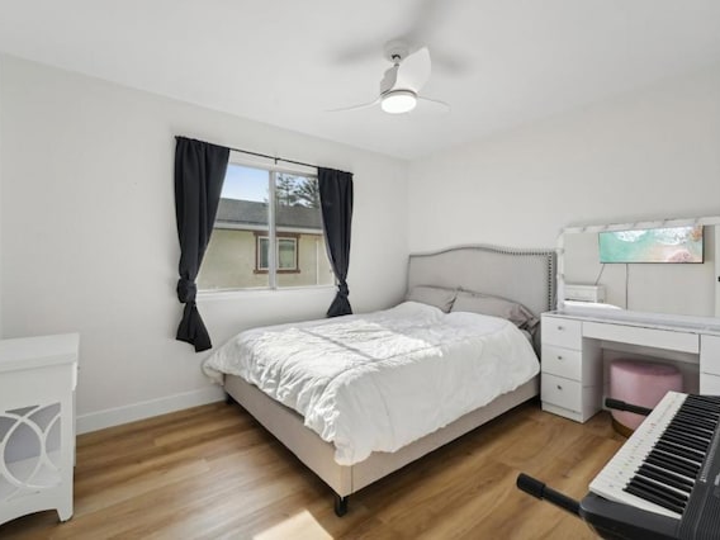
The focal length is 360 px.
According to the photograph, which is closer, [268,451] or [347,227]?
[268,451]

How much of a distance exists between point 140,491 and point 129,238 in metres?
1.74

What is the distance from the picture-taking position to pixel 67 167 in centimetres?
255

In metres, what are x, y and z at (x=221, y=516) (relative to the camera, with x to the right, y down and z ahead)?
(-0.67, 1.20, 1.75)

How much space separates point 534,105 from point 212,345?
3.44 m

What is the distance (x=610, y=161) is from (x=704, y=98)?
0.64m

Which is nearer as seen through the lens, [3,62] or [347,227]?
[3,62]

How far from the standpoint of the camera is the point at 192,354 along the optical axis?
120 inches

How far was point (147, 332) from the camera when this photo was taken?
2.85 m

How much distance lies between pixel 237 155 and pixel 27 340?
6.67 ft

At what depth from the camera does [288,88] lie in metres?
2.75

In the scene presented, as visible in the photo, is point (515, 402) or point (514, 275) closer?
point (515, 402)

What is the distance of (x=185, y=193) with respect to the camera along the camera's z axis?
2.94 metres

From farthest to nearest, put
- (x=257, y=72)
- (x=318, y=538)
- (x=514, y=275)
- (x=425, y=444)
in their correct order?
(x=514, y=275)
(x=257, y=72)
(x=425, y=444)
(x=318, y=538)

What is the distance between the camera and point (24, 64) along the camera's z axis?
241 cm

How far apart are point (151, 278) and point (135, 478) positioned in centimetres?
142

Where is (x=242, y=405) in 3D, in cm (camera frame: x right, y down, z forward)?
(-89, 103, 276)

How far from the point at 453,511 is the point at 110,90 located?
3531 millimetres

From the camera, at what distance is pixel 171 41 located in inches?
86.8

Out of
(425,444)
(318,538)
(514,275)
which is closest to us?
(318,538)

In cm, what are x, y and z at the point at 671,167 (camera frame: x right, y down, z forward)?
(227, -74, 254)

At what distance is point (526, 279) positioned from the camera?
3.31 meters

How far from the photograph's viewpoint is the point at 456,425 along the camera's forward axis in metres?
2.28
